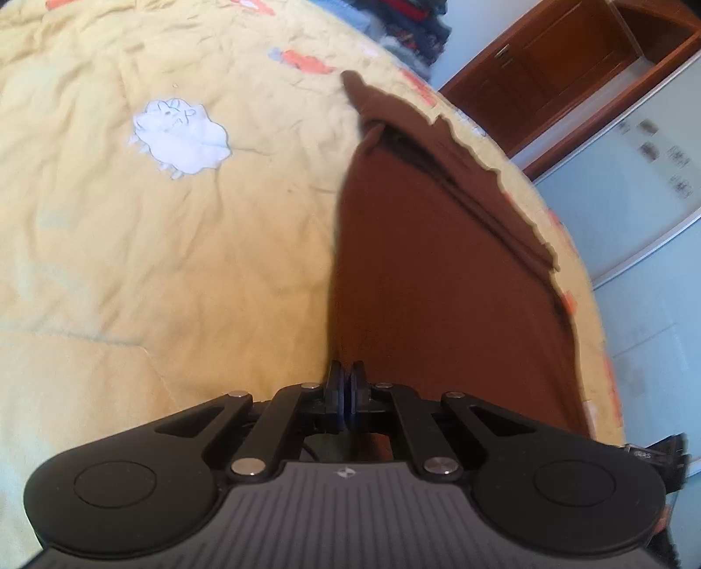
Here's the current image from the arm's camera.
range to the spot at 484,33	1694mm
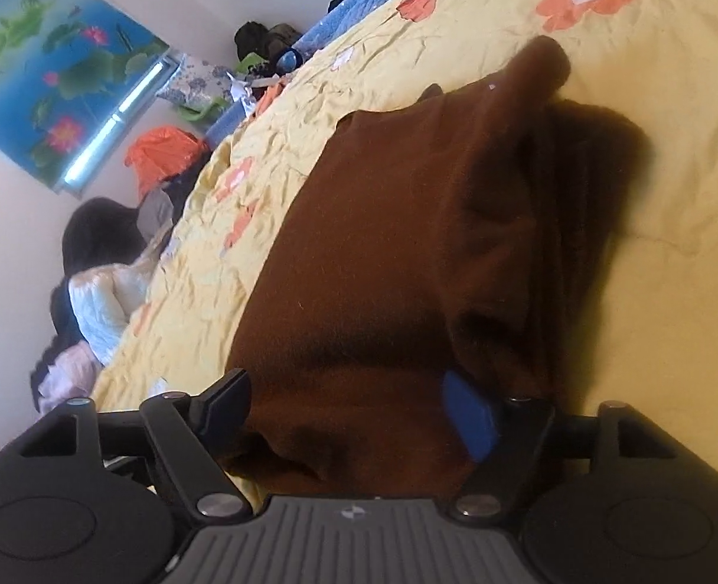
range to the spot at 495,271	117mm
